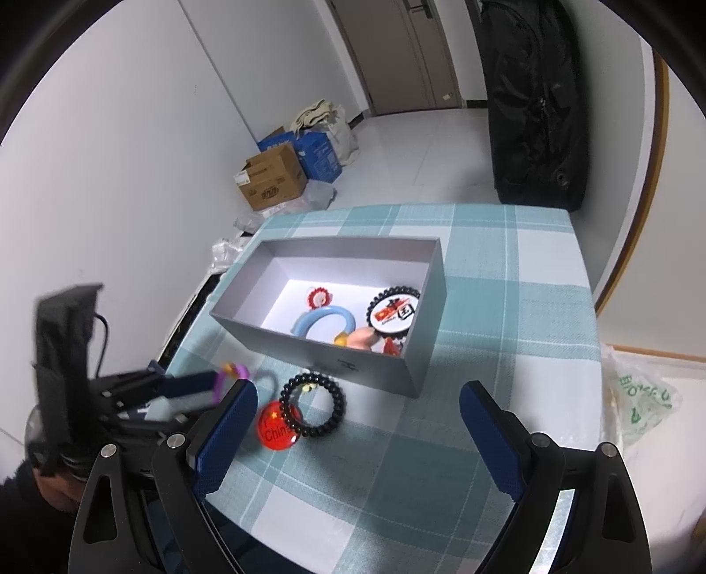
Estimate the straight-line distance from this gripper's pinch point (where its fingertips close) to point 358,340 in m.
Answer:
0.072

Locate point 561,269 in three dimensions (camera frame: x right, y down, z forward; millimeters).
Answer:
(186, -34, 197)

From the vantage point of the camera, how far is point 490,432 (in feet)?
0.247

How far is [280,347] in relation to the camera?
7.92 inches

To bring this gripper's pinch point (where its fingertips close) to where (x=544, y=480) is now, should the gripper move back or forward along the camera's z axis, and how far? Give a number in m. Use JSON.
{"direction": "back", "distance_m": 0.081}

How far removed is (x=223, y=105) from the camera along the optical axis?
910mm

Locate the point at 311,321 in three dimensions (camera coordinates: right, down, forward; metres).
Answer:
(-0.043, 0.013, 0.249)

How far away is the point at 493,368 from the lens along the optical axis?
0.574 feet

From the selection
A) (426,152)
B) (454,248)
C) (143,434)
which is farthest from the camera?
(426,152)

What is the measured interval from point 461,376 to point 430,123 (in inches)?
80.77

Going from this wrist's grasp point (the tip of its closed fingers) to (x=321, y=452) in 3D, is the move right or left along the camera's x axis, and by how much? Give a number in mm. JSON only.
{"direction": "left", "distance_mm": 28}

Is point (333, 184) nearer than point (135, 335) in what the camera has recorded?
No

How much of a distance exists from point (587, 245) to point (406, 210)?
32.0 centimetres

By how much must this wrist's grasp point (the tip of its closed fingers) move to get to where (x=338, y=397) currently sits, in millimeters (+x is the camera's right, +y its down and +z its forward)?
(-16, 31, 65)

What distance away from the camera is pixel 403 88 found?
1.773 meters

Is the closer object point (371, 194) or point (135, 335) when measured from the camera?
point (135, 335)

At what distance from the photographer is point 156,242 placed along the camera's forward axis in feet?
2.698

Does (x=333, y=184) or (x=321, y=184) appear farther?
(x=333, y=184)

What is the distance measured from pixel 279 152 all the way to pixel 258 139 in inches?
14.28

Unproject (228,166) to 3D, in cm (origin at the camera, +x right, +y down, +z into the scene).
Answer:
(-61.1, -65.6, 105.1)

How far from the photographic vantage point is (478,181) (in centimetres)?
101.8

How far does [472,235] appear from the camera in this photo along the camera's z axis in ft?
0.856

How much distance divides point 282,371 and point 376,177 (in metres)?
1.267

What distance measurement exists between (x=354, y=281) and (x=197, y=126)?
1.178 meters

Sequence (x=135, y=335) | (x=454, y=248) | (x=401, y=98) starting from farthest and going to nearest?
(x=401, y=98)
(x=135, y=335)
(x=454, y=248)

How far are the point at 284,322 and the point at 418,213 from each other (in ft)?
0.656

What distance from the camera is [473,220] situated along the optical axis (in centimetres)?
27.4
